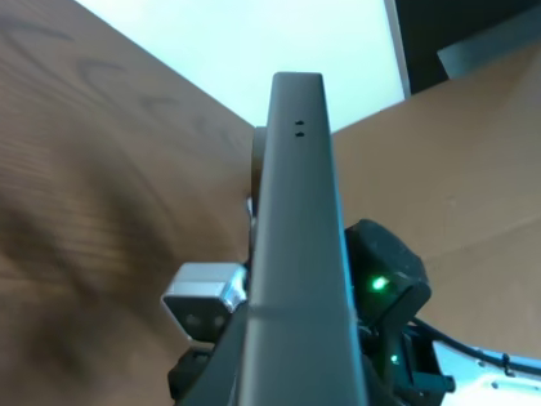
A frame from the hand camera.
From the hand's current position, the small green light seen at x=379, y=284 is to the right.
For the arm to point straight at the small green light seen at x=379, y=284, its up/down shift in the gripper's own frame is 4.3 inches down.
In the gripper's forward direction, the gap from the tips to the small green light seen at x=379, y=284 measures 5.5 inches.
